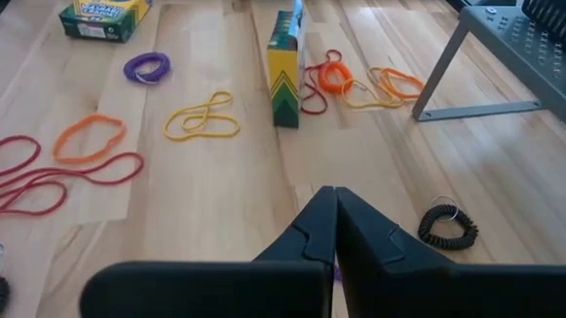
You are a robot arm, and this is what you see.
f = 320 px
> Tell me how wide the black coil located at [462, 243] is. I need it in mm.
49 mm
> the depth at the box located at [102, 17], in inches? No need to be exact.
16 in
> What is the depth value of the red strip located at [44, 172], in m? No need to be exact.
0.28 m
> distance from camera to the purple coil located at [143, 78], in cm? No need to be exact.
36 cm
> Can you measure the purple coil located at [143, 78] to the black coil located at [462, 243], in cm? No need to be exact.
37 cm
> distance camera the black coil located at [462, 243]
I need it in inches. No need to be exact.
11 in
